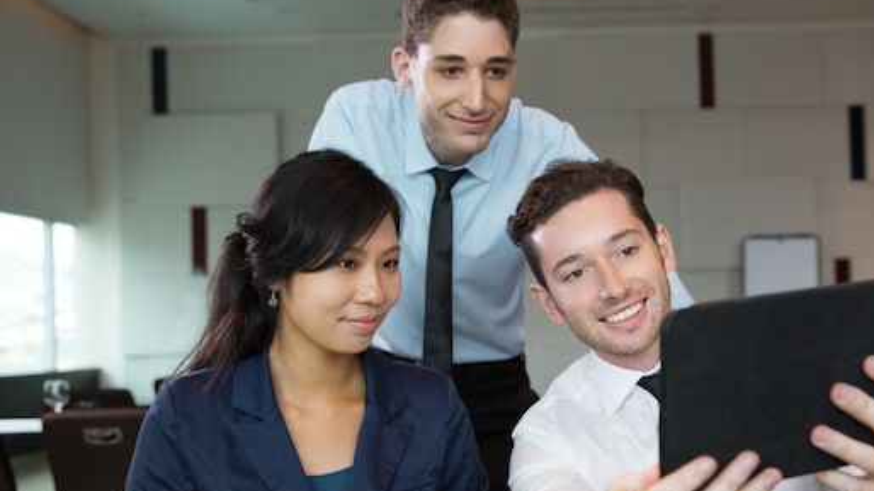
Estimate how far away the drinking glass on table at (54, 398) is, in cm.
404.7
